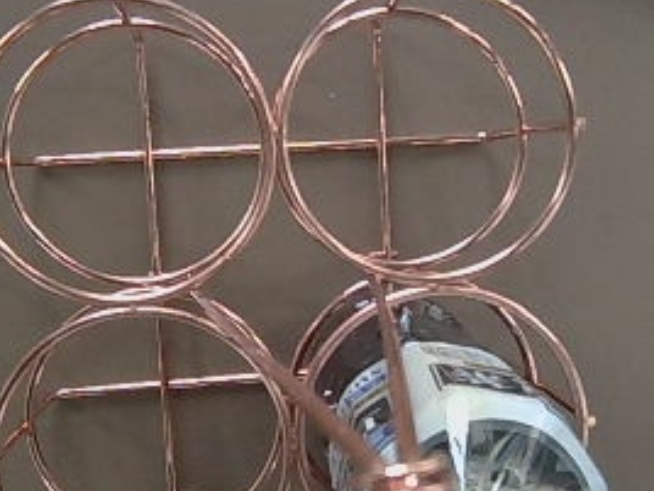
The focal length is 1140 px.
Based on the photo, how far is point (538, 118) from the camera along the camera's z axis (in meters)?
0.442

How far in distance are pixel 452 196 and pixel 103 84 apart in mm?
139

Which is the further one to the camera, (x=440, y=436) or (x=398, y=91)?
(x=398, y=91)

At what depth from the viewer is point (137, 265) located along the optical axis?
0.434 metres

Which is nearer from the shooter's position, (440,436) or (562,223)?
(440,436)

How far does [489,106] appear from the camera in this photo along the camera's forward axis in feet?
1.445

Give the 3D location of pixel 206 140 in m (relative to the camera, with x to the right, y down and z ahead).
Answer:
(-0.046, -0.040, 0.433)

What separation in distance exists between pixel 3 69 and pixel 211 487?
0.177 meters

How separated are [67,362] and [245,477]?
0.082 meters

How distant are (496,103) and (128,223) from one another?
0.149m

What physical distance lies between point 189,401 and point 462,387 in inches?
7.03

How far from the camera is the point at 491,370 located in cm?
30.7

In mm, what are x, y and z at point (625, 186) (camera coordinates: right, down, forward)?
(118, -23, 447)

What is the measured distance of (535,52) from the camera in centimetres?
44.0

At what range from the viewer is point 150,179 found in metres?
0.429

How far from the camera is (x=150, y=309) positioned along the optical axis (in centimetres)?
42.4

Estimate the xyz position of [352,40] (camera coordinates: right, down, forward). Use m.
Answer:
(0.010, -0.078, 0.435)

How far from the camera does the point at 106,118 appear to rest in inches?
16.90

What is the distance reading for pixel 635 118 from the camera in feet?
1.461

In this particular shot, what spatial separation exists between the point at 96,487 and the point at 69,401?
0.115ft
